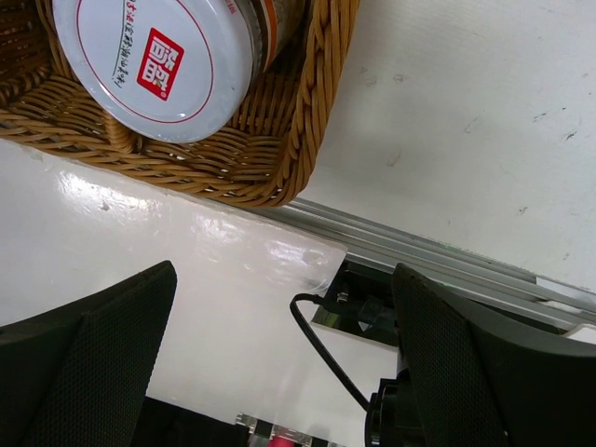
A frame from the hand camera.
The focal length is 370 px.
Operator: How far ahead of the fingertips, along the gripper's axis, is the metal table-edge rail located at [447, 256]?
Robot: 82mm along the approach axis.
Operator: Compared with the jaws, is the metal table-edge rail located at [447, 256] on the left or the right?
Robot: Right, as far as I can tell.
